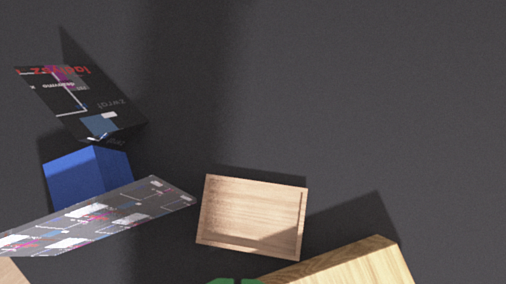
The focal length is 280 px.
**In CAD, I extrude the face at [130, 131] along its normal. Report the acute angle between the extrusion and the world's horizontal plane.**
Approximately 0 deg.

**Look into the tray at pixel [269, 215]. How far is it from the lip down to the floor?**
Approximately 0.8 centimetres.

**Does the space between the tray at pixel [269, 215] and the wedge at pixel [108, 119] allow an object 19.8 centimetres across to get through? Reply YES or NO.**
NO.

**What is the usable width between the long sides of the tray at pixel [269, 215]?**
Approximately 6.3 centimetres.

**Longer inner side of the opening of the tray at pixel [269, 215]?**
Approximately 9.7 centimetres.

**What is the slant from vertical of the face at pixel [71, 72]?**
Approximately 32 deg.

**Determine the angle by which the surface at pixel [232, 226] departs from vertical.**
Approximately 90 deg.

